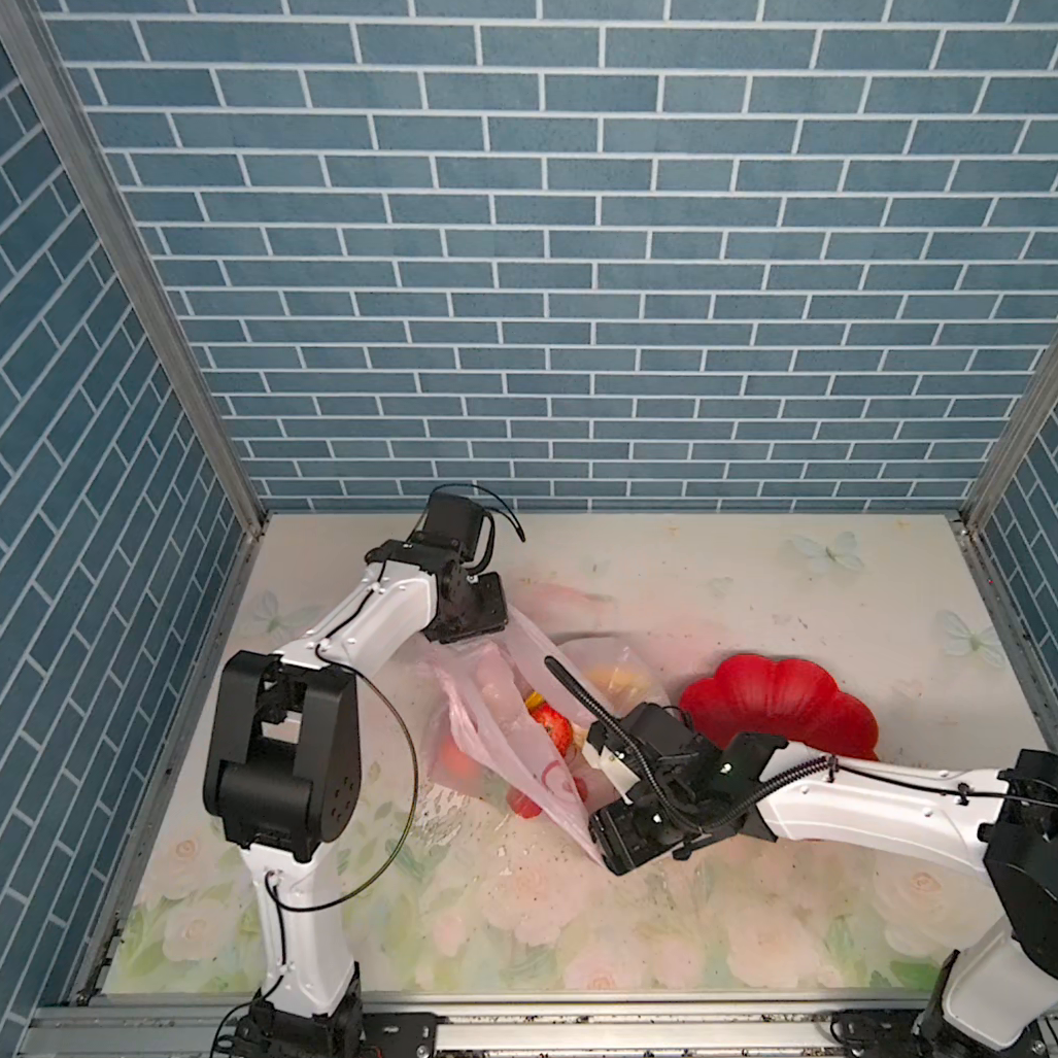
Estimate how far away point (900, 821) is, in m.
0.515
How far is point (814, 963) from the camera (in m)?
0.813
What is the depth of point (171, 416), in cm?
104.8
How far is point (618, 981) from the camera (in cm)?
79.7
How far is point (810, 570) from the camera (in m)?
1.168
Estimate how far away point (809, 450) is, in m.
1.175
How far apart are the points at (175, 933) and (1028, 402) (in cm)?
128.9
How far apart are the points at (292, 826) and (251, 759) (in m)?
0.057
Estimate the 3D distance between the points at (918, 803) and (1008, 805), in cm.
5.4
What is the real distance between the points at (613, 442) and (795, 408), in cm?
27.3
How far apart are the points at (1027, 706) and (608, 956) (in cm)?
65.5
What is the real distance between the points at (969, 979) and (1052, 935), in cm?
18.5
